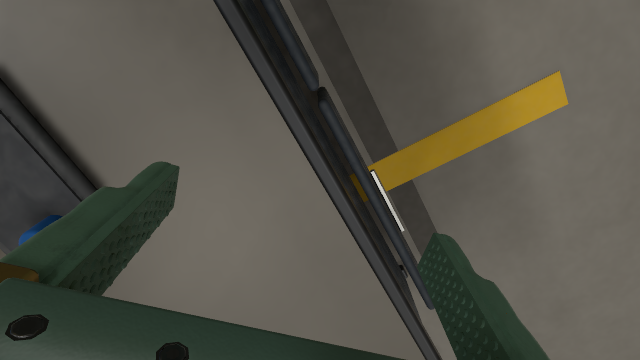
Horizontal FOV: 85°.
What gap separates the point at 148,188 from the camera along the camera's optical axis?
119 millimetres

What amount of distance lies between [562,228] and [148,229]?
1.994m

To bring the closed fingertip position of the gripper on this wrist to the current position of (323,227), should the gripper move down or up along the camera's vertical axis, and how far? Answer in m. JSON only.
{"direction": "down", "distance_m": 0.073}

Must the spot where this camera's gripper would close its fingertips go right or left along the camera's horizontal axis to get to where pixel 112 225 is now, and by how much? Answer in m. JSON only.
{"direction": "left", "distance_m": 0.051}

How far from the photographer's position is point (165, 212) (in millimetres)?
135

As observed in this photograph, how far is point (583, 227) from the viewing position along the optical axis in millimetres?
1678

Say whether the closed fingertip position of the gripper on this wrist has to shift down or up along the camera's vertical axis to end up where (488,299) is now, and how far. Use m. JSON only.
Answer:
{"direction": "down", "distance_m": 0.022}

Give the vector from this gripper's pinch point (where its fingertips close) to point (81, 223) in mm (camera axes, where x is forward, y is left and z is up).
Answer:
(-59, 57, 6)

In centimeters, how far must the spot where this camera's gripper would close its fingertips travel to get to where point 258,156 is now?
46.8

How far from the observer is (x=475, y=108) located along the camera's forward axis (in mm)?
1451

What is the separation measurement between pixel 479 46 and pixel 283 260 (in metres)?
1.178

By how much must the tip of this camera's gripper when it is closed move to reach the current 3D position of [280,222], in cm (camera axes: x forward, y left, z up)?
(50.4, 6.8, -6.3)

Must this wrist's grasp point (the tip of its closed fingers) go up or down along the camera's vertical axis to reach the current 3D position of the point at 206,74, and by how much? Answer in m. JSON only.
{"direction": "up", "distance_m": 0.184}

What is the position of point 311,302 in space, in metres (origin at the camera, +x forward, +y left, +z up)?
(0.730, 0.018, -0.257)

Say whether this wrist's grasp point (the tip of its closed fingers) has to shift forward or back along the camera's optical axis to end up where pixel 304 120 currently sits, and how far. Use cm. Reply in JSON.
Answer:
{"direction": "forward", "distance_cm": 39.6}

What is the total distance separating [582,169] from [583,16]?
25.42 inches

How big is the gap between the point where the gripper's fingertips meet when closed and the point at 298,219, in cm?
50.7

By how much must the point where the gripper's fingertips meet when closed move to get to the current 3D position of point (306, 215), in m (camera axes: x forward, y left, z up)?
(0.499, 0.019, -0.049)

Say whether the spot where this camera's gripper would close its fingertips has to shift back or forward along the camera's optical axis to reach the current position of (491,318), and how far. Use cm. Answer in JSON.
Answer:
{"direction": "back", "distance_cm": 4.4}

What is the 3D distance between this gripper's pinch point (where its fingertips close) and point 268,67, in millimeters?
409
